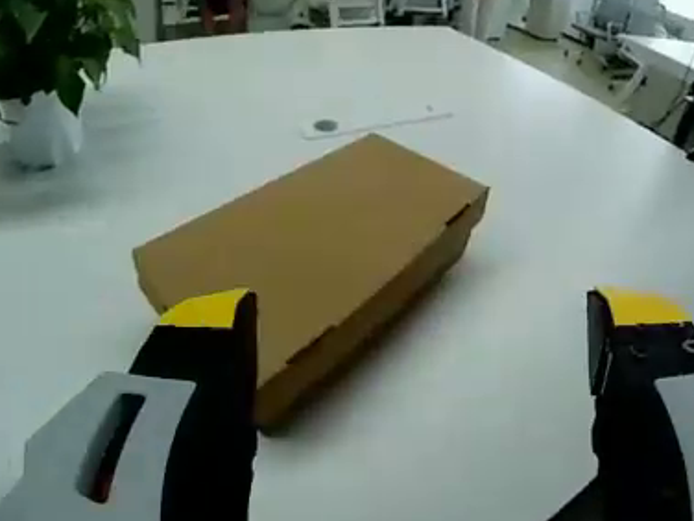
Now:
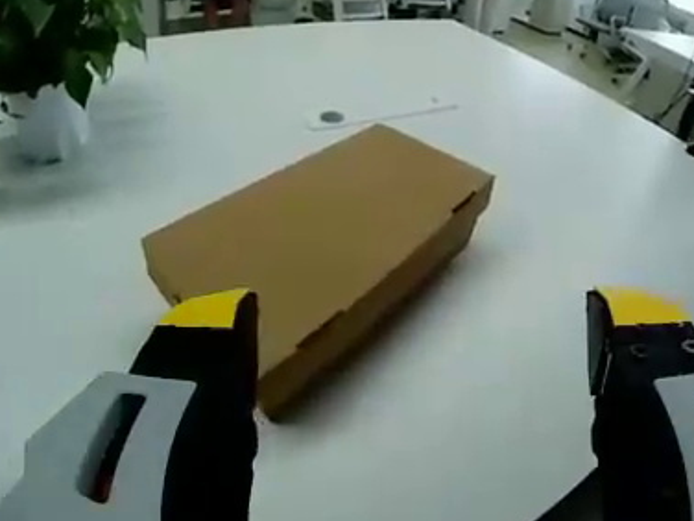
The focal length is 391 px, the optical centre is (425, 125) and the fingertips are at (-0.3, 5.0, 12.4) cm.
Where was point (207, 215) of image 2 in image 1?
[201, 225]
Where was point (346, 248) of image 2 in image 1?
[338, 261]
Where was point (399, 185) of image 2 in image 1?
[392, 197]
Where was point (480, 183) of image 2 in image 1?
[475, 195]
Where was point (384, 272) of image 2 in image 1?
[379, 284]
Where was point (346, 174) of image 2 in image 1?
[339, 185]
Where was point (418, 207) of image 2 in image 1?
[412, 218]
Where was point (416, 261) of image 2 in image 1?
[410, 273]
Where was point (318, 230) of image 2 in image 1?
[310, 242]
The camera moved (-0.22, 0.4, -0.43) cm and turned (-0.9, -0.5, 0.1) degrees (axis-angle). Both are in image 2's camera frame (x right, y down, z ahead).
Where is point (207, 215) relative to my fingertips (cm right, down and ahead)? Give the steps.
Match in image 1: (201, 225)
Lens distortion: too large to triangulate
Depth by eye ≈ 28.0 cm
Right of the camera ≈ -17.9 cm
Down from the camera ≈ 7.4 cm
From the fingertips = (right, down, depth) − fingertips = (-17.9, 7.4, 28.0) − (-0.3, 5.0, 12.4) = (-17.6, 2.4, 15.6) cm
Between the fingers? no
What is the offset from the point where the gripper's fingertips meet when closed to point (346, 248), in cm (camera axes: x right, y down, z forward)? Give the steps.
Match in image 1: (338, 261)
Lens distortion: small
With the camera's turn undone = (338, 261) rotated by (0.9, 0.5, -0.1) degrees = (342, 254)
Disparity in y = 254 − 248 = 6 px, too small to triangulate
Depth by eye ≈ 28.0 cm
Right of the camera ≈ -6.0 cm
Down from the camera ≈ 9.3 cm
From the fingertips = (right, down, depth) − fingertips = (-6.0, 9.3, 28.0) − (-0.3, 5.0, 12.4) = (-5.7, 4.3, 15.6) cm
Between the fingers? no
